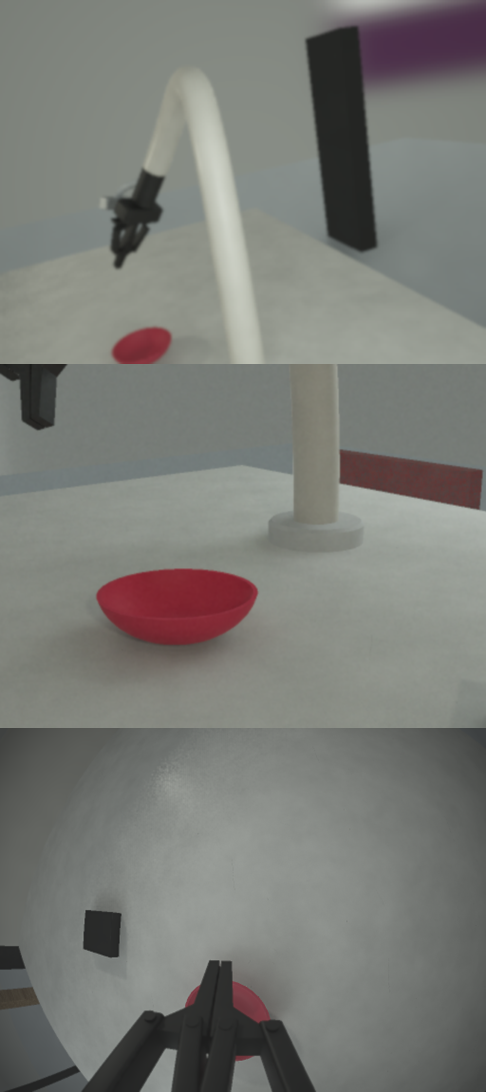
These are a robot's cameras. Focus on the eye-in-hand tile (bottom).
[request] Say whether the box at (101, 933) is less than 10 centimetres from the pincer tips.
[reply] no
